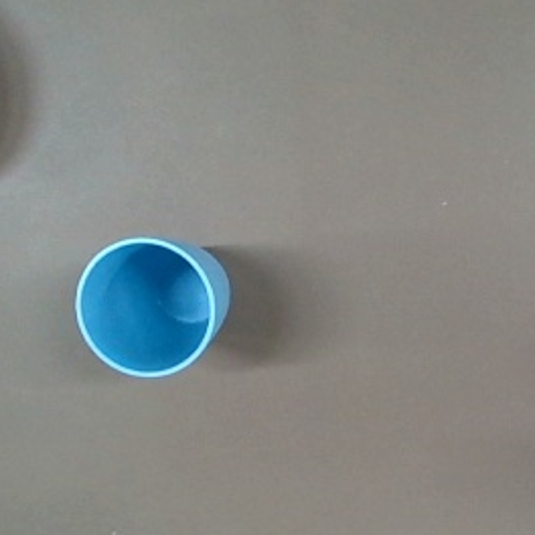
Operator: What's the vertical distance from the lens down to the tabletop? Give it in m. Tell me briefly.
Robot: It's 0.539 meters up.
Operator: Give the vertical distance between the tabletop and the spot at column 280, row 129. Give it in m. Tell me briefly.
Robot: Its height is 0.000 meters.
